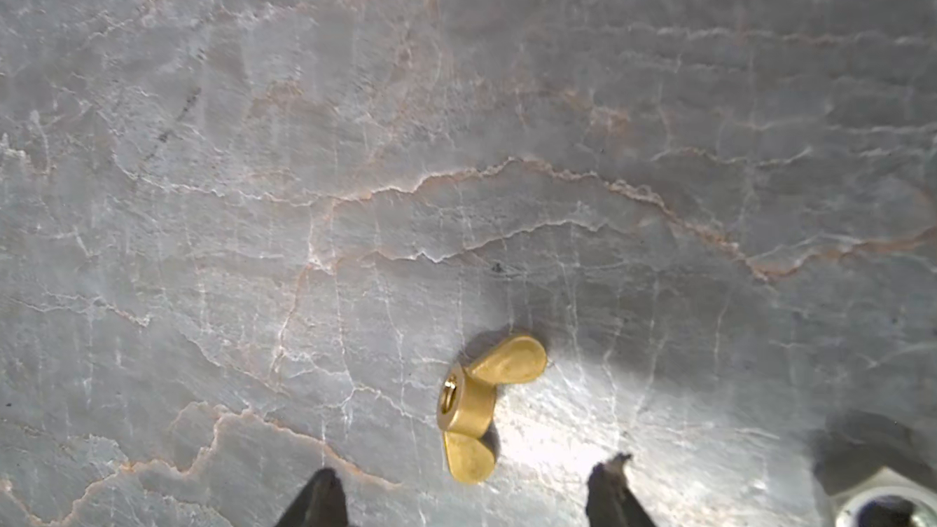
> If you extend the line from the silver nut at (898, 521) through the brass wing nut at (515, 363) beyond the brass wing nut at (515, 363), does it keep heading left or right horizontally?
left
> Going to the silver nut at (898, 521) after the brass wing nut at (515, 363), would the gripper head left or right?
right
